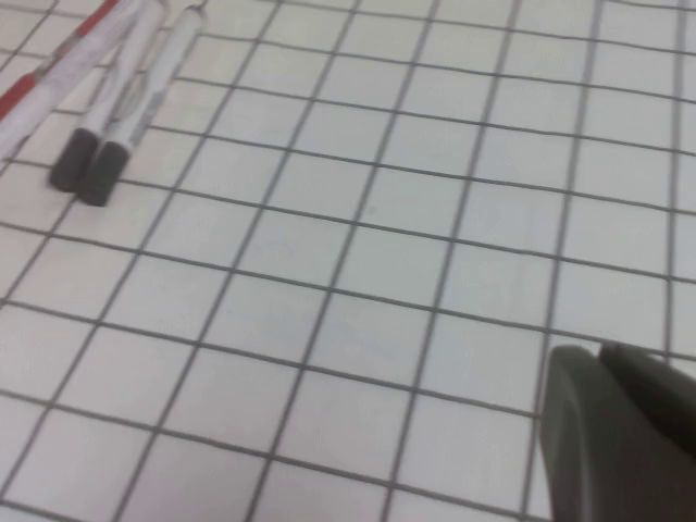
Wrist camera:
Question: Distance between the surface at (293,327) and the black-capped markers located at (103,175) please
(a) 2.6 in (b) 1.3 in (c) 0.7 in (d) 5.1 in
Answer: (d) 5.1 in

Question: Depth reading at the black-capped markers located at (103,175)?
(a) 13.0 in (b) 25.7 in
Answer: (a) 13.0 in

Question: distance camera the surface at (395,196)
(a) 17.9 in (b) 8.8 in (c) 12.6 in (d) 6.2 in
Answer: (c) 12.6 in

